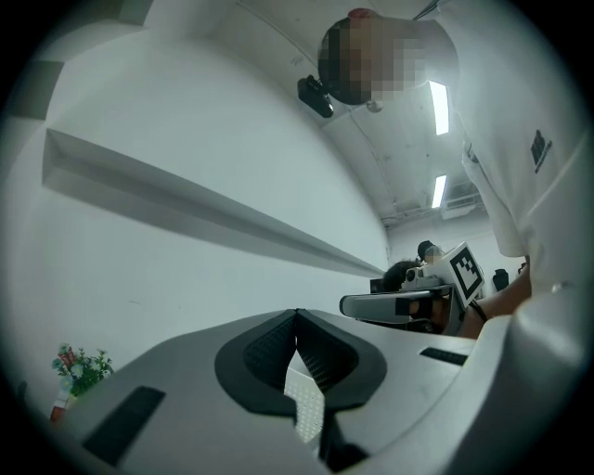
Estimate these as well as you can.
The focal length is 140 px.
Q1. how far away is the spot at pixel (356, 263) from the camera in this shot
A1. 180 centimetres

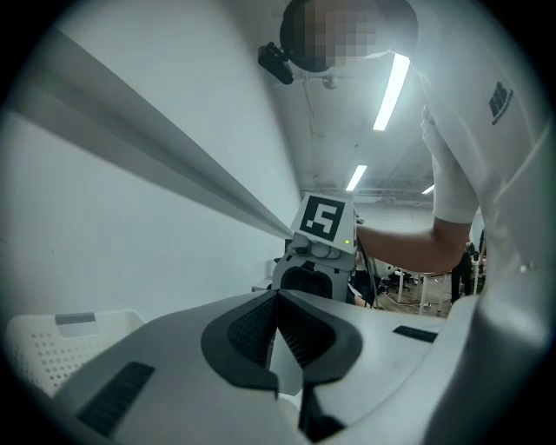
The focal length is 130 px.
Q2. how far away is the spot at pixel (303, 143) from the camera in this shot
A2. 236 centimetres

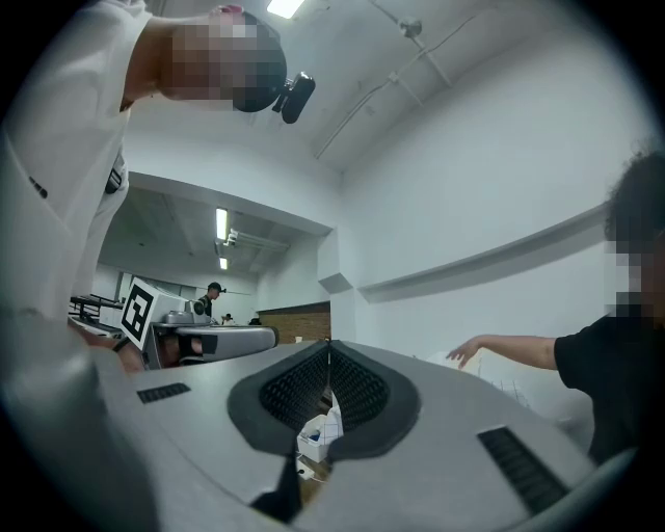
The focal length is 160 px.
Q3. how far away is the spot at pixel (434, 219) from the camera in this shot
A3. 96 centimetres

